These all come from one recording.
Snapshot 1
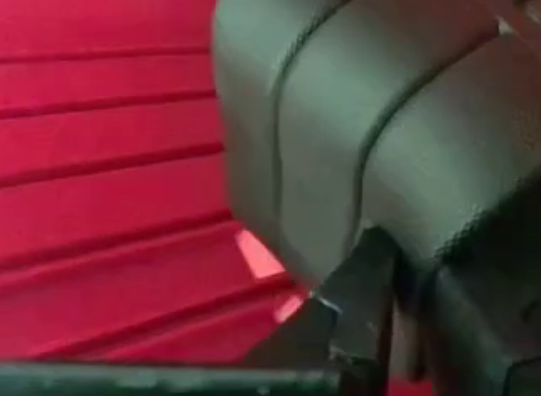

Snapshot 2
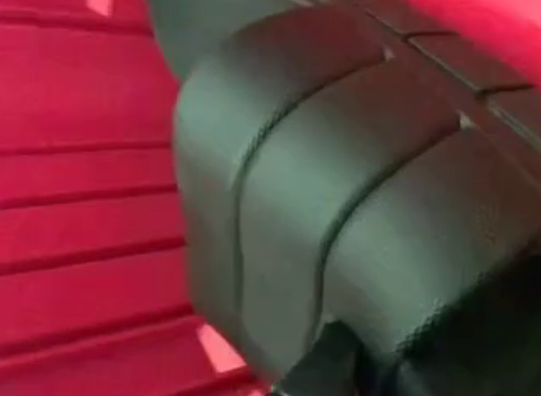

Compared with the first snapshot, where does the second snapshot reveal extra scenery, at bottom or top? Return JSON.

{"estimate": "top"}

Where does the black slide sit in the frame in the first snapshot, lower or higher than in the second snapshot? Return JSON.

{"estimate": "higher"}

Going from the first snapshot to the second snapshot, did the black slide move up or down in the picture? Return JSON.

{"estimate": "down"}

